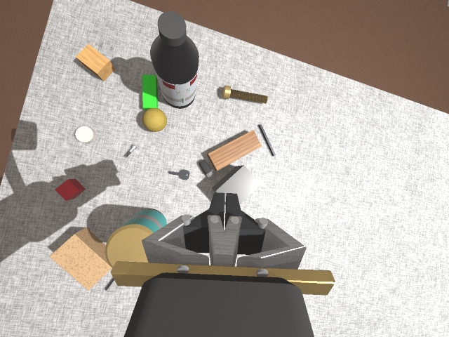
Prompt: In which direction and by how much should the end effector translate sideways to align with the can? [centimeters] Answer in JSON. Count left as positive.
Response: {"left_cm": 12.2}

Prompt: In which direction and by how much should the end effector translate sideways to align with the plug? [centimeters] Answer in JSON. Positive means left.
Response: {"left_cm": 4.2}

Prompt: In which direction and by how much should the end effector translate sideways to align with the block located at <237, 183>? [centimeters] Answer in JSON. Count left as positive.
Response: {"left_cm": -1.7}

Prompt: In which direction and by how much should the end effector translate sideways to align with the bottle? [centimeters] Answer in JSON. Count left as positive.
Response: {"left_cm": 6.7}

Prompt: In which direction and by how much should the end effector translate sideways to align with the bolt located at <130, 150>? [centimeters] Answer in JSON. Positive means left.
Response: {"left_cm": 18.0}

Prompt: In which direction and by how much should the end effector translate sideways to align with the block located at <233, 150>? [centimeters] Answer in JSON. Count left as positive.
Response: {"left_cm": -1.1}

